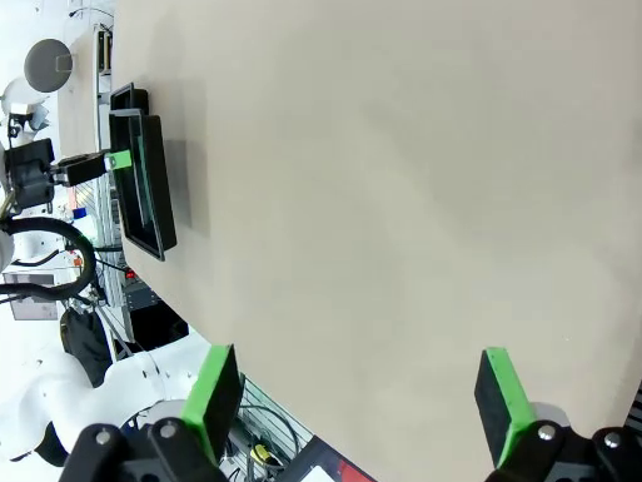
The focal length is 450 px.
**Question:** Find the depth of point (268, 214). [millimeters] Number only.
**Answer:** 432

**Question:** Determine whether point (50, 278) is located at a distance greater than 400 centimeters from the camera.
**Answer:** No

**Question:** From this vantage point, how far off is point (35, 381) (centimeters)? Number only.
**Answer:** 71.1

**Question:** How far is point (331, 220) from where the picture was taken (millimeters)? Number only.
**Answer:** 362

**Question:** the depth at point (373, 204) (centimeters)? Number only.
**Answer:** 32.2

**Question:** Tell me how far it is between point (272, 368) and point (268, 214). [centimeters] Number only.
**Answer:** 18.1

